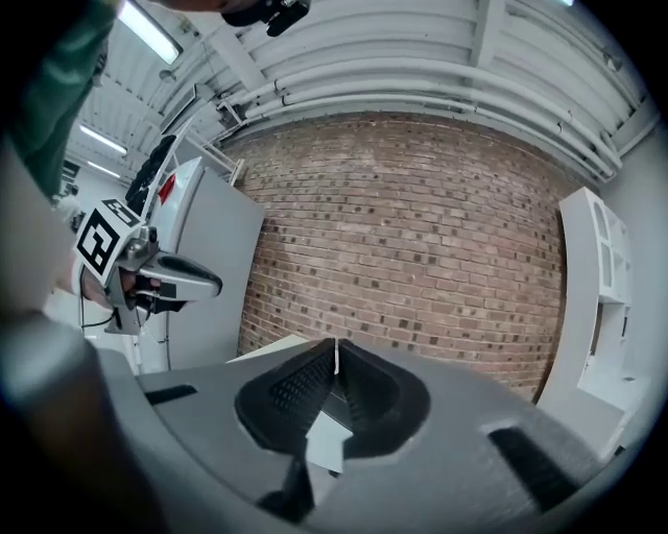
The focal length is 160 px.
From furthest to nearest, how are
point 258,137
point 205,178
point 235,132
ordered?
point 235,132
point 258,137
point 205,178

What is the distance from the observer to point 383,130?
95.8 cm

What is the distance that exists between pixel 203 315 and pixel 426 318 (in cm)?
117.0

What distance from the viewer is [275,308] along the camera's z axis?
956 millimetres

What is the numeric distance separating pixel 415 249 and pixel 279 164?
48.63 inches

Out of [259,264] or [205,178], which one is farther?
[259,264]

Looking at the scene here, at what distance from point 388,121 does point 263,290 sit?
1581 mm

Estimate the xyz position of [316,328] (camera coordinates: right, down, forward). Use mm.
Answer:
(-120, 387, 866)

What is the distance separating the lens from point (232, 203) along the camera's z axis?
2.424 feet

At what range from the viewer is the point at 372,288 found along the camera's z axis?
0.823m

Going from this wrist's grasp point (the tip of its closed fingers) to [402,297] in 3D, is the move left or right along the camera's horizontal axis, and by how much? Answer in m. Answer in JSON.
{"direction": "right", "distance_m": 0.345}

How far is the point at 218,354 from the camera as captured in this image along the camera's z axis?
0.758 metres

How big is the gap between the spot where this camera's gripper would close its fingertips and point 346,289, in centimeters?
76.1

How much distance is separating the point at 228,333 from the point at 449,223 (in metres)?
1.479

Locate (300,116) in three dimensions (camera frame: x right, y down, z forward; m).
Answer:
(-0.372, -1.449, 1.217)

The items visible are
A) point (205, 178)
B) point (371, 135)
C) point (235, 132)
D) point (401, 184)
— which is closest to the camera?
point (205, 178)

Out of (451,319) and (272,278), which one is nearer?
(451,319)

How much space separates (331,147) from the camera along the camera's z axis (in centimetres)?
104.3

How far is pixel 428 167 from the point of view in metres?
0.833

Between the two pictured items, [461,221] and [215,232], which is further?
[461,221]

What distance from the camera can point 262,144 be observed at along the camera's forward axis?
1285 mm

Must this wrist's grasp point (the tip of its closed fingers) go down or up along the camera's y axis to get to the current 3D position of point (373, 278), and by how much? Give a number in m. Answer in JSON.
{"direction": "down", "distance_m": 0.042}

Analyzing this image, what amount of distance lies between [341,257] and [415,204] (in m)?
0.527

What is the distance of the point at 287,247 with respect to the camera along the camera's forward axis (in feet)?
3.274

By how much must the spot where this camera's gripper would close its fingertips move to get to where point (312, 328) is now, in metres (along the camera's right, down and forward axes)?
(-0.138, 0.337, 0.766)

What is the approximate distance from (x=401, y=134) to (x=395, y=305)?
118.0 cm

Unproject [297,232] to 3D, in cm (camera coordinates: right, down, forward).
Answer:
(-25.6, -19.1, 99.6)
